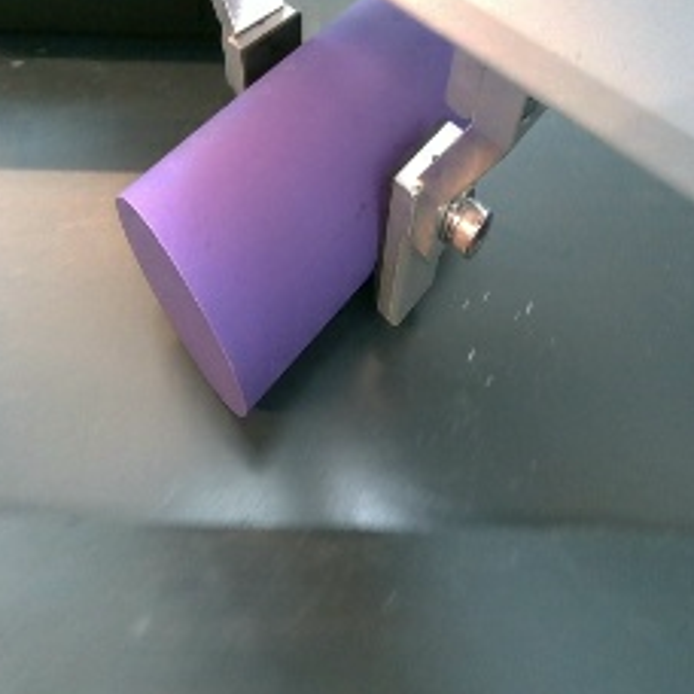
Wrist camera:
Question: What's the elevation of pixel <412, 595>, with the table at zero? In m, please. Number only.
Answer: 0.022

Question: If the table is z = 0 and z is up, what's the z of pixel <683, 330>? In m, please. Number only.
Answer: 0.000

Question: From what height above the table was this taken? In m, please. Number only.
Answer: 0.128

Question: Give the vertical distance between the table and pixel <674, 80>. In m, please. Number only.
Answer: 0.090

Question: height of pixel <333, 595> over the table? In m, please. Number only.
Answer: 0.022

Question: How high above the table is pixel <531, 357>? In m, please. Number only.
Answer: 0.000

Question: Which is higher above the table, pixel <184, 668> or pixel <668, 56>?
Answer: pixel <668, 56>

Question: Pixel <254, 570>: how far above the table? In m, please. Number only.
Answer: 0.019

